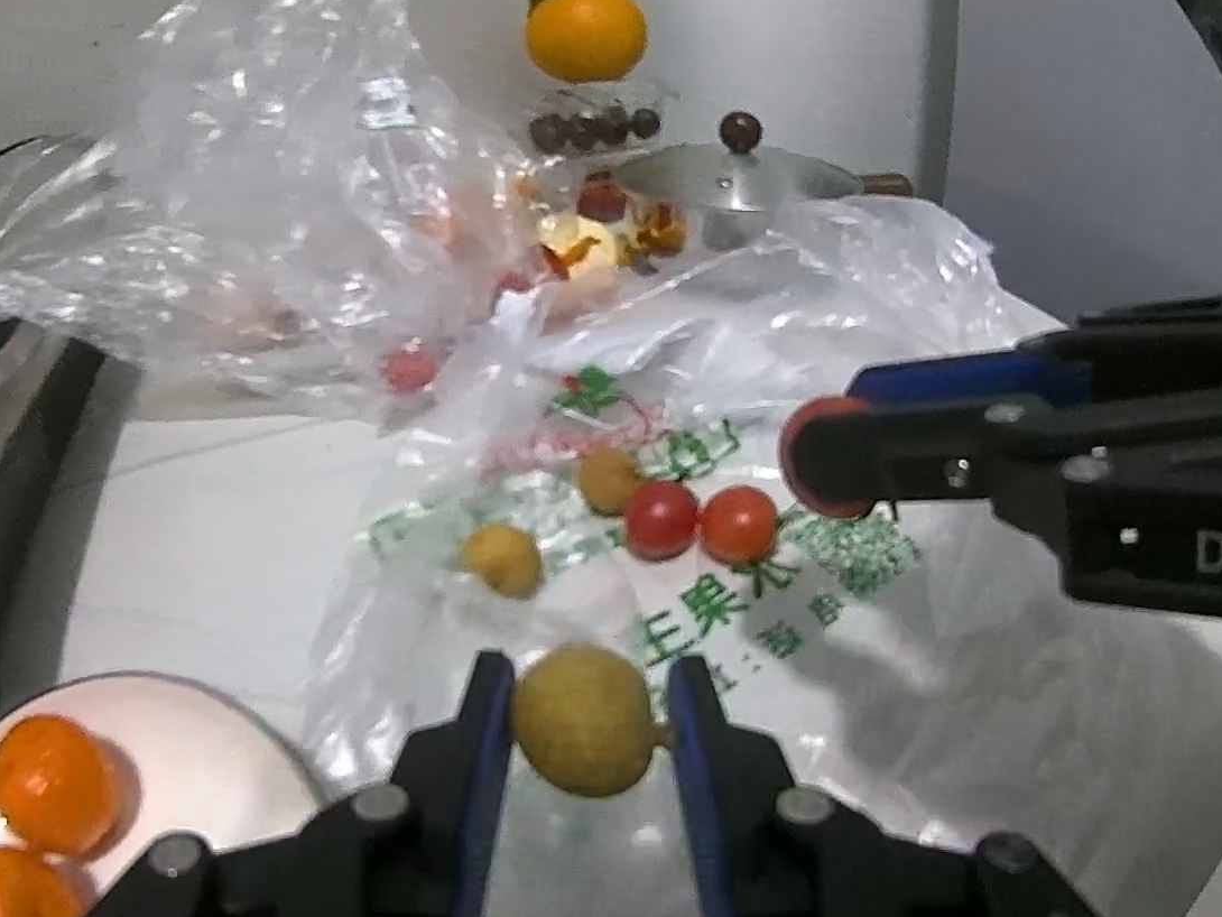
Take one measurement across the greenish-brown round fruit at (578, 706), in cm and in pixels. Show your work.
Physical size ≈ 2.7 cm
Edge pixels: (563, 647), (602, 796)
Apparent size = √((602 − 563)² + (796 − 647)²) = 154 px
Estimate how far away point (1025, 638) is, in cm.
20.6
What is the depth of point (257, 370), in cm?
32.9
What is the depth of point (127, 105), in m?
0.20
